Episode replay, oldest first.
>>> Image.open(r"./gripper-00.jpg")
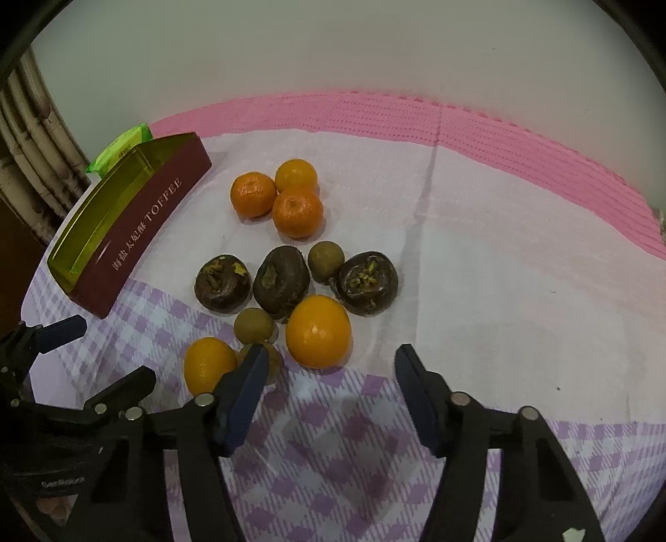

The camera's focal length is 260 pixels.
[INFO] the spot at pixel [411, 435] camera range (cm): 13.1
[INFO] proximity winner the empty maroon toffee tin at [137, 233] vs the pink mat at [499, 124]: empty maroon toffee tin
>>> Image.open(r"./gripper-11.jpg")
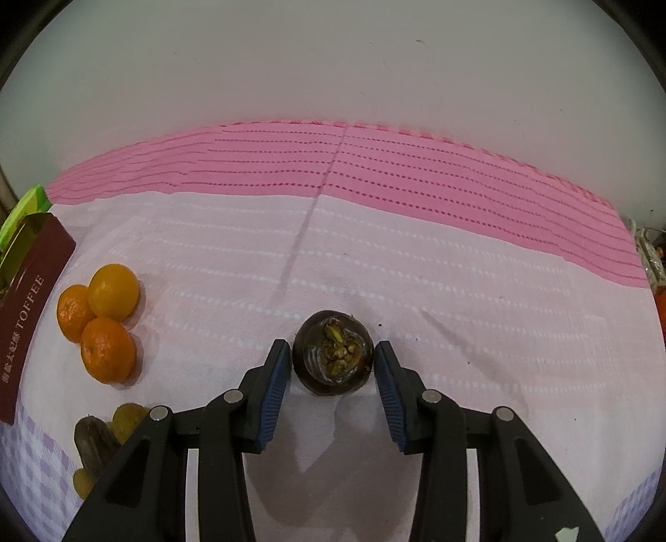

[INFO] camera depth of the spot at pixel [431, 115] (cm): 26.2
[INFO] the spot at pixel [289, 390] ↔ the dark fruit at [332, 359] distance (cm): 3.6
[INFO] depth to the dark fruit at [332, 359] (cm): 11.2
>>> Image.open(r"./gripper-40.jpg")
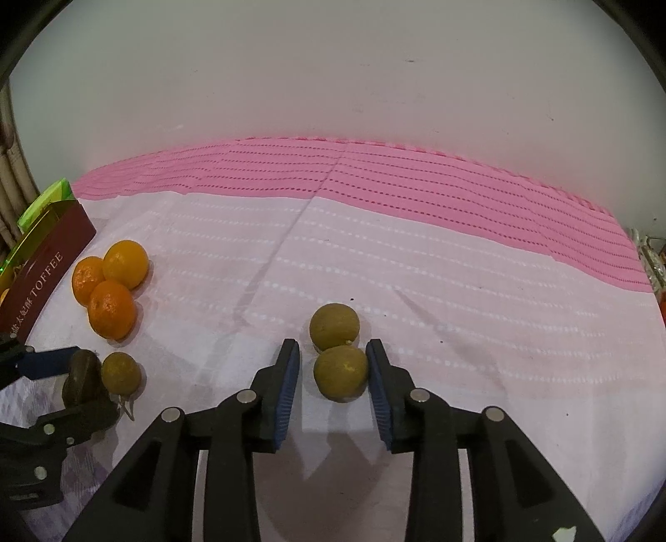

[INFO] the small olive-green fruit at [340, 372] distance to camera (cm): 11.2
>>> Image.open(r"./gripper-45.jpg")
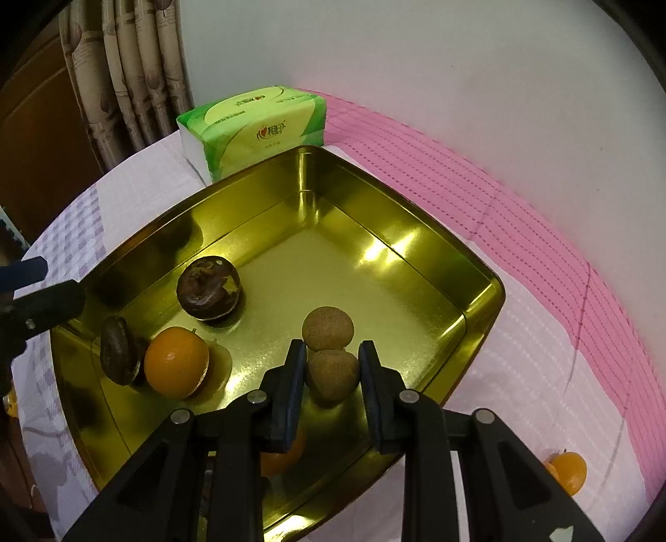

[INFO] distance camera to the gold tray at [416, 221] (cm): 17.3
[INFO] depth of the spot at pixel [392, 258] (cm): 20.3
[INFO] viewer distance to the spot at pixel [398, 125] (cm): 34.1
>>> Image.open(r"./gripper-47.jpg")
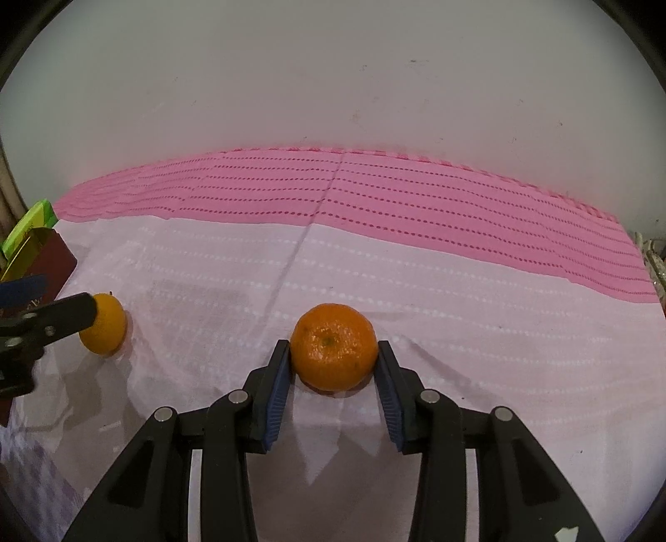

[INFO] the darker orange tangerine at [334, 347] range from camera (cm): 11.2
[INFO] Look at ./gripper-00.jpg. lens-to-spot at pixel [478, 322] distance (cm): 16.5
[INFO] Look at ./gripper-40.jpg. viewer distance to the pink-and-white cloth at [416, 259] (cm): 18.8
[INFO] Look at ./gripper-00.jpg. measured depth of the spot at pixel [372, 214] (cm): 22.4
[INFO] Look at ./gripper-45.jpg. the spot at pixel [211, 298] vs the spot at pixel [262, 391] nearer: spot at pixel [262, 391]
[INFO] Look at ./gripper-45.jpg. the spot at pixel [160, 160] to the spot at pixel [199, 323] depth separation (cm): 11.0
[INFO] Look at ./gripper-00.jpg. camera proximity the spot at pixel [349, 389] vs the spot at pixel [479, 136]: spot at pixel [349, 389]
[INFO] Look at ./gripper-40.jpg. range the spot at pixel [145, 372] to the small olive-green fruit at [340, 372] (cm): 12.6
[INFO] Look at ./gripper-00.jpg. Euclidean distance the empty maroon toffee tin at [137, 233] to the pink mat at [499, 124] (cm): 53.1
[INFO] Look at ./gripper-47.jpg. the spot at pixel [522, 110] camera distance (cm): 20.2
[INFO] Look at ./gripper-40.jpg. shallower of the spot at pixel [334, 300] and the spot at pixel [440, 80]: spot at pixel [334, 300]
